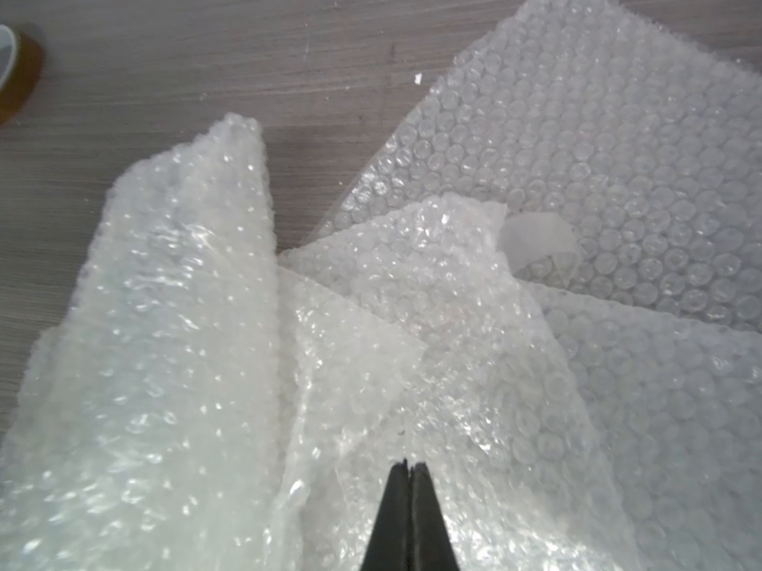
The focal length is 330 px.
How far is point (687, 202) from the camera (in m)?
0.14
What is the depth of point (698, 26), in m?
0.16
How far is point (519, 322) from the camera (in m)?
0.14
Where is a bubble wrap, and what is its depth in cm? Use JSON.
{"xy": [730, 196], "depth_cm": 14.2}
